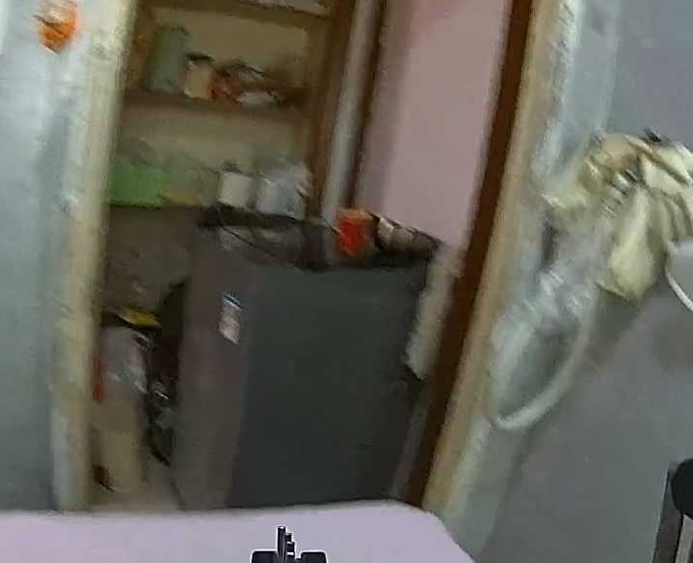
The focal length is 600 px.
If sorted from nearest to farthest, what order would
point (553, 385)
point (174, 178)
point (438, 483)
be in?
point (553, 385) → point (438, 483) → point (174, 178)

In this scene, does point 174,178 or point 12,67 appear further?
point 174,178

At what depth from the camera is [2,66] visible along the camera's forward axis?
65.6cm

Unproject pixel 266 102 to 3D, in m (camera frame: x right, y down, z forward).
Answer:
(-0.272, -0.657, 2.107)

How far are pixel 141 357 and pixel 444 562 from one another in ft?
4.662

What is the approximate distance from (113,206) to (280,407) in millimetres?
1027

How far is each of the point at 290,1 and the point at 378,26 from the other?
0.324m

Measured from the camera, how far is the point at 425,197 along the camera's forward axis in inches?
65.25

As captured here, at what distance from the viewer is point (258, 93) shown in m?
2.091

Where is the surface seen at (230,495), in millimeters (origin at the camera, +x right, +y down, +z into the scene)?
(-274, 503, 1341)

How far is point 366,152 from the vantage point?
202.1 centimetres

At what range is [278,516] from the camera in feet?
1.873

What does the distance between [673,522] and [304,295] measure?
3.820 ft

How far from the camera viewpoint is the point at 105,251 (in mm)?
1959

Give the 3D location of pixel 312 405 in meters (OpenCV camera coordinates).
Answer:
(-0.078, 0.287, 1.371)

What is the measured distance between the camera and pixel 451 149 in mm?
1548

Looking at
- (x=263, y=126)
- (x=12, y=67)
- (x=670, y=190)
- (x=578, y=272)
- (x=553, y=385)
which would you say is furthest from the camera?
(x=263, y=126)

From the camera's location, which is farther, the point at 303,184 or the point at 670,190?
the point at 303,184

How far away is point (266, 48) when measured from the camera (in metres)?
2.119

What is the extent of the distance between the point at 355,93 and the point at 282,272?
3.410 ft

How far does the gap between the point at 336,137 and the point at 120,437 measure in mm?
1252

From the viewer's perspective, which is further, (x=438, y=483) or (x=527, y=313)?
(x=438, y=483)

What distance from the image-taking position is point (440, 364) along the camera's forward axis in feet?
3.914
